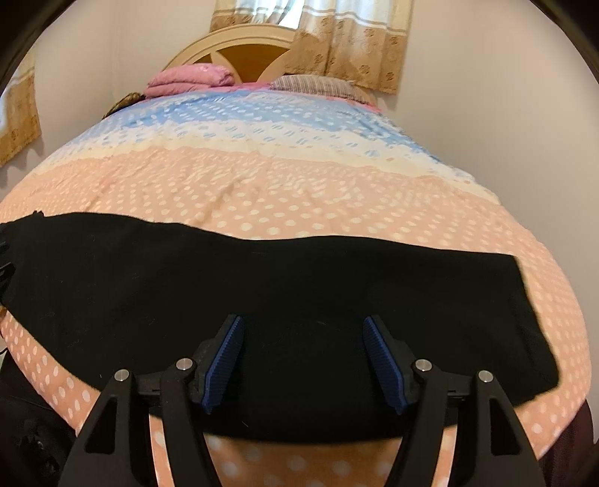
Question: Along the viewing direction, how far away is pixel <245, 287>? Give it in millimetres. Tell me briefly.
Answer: 139 mm, roughly.

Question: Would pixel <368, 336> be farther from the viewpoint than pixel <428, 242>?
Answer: no

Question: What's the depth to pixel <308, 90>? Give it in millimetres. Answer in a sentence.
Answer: I'd estimate 1189 mm.

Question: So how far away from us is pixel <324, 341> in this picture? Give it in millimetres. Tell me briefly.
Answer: 116 mm from the camera.

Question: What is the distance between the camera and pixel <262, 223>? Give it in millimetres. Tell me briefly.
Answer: About 208 mm.

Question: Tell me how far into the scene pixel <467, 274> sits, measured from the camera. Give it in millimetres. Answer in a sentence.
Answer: The camera is 150 mm from pixel <467, 274>.

